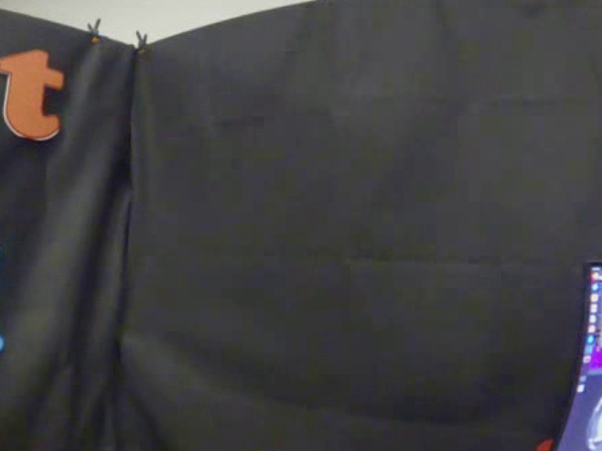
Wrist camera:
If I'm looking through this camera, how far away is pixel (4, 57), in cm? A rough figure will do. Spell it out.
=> Eighty-five centimetres
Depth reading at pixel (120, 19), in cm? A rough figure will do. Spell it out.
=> One hundred forty-five centimetres
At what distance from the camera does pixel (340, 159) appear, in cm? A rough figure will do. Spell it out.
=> Ninety-five centimetres
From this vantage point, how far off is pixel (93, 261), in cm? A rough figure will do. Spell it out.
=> One hundred nine centimetres
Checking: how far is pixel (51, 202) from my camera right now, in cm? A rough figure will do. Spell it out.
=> One hundred centimetres
